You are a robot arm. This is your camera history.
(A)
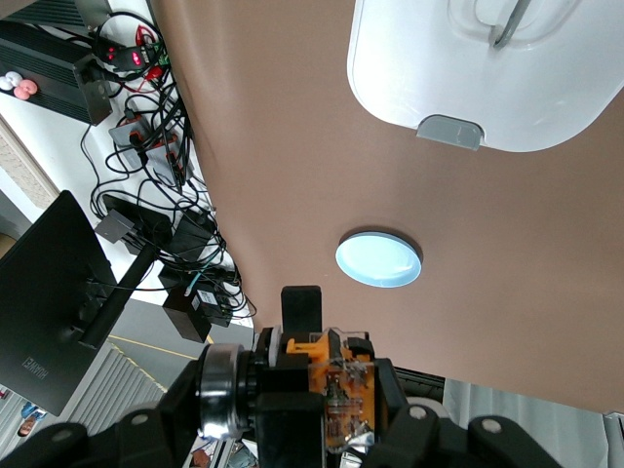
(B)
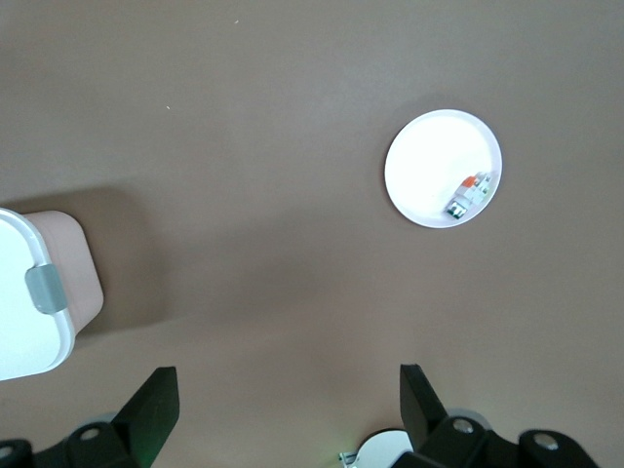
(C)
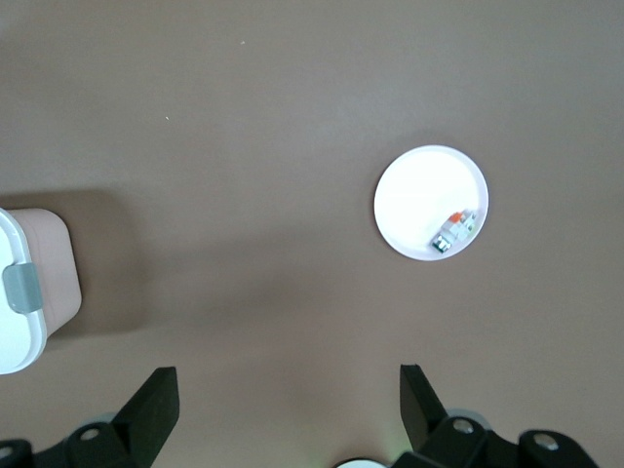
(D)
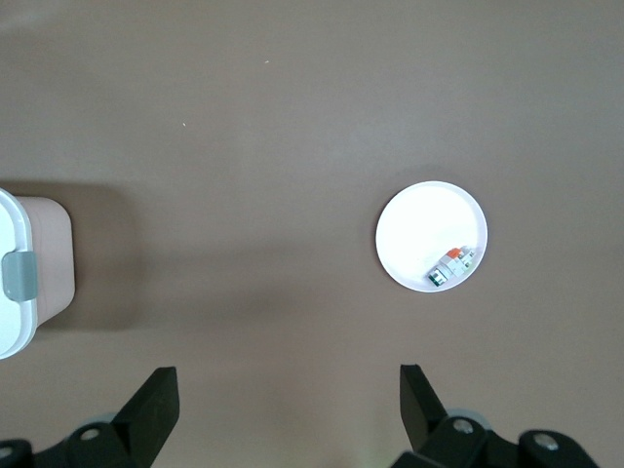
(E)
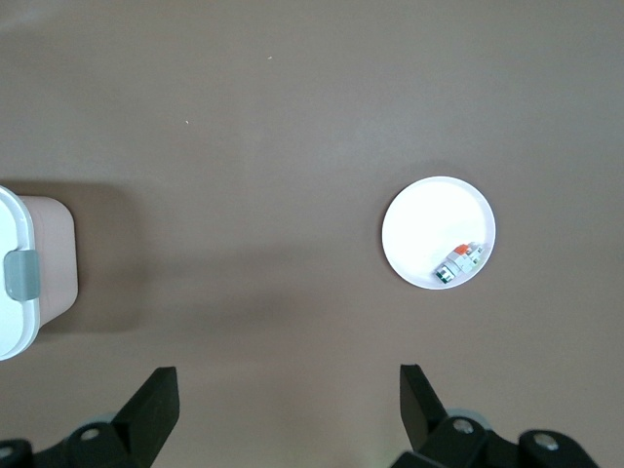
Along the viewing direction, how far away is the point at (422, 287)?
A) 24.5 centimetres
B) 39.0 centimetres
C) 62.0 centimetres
C
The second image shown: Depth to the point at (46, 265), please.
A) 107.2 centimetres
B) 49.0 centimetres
B
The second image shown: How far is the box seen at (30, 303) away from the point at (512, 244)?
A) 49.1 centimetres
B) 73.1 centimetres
B
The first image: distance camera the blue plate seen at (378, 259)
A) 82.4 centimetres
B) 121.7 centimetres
A
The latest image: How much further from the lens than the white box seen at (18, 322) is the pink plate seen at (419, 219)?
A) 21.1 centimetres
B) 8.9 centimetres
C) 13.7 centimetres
C
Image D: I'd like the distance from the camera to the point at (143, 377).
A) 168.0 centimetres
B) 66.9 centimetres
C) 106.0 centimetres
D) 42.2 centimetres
B
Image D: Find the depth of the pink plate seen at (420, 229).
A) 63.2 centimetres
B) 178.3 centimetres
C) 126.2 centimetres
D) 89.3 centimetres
A
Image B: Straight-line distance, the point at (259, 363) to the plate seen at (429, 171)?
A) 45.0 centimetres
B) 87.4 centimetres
A
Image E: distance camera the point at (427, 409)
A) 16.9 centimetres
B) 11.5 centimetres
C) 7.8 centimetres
B
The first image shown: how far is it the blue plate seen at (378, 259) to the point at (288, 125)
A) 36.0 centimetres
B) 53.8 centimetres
A
